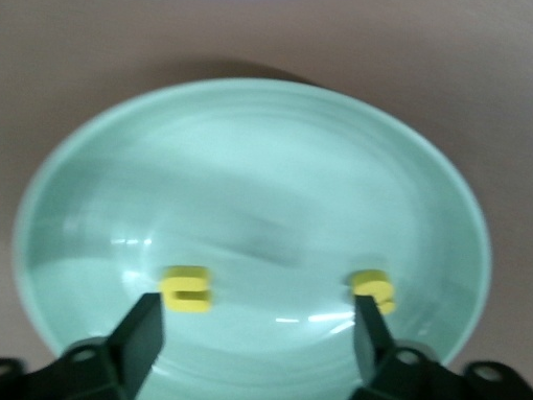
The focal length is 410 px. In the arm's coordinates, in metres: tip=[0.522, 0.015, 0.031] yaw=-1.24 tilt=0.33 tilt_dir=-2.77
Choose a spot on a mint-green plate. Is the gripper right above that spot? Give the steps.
Mint-green plate: pixel (286, 187)
Going straight down, the gripper lands at: (263, 260)
Offset right in the picture ≈ 0.012 m
Offset up in the picture ≈ 0.040 m
Picture right, in the arm's axes = (cos(yaw), sin(yaw)) = (cos(-1.24), sin(-1.24)) = (0.325, -0.946)
Picture up, in the arm's axes = (-sin(yaw), cos(yaw)) = (0.946, 0.325)
Move = offset right × picture right + offset up × picture up = 0.012 × (0.325, -0.946) + 0.040 × (0.946, 0.325) = (0.042, 0.002) m
Target = tip + move = (0.522, 0.015) + (0.042, 0.002) = (0.564, 0.017) m
Length of the move = √(0.042² + 0.002²) = 0.042 m
Lined up (within 0.02 m)? 0.042 ≥ 0.02, so no
